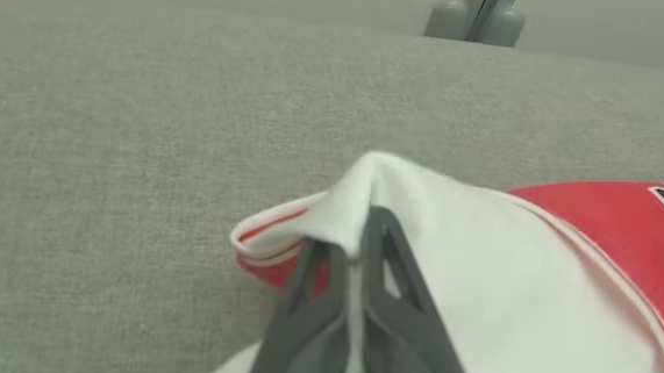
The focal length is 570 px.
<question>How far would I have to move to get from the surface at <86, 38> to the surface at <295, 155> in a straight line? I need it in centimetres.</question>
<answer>Roughly 12.0 cm in a straight line.</answer>
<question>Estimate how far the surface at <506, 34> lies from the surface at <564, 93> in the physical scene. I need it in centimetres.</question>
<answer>Around 36.4 cm, point to point.</answer>
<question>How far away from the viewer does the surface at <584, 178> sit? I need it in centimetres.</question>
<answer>That's 25.8 cm.</answer>
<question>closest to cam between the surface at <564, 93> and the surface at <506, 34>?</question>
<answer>The surface at <564, 93> is closest.</answer>
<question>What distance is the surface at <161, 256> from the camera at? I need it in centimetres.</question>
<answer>That's 19.2 cm.</answer>
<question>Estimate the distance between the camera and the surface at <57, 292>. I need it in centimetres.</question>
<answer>The camera is 17.7 cm from the surface at <57, 292>.</answer>
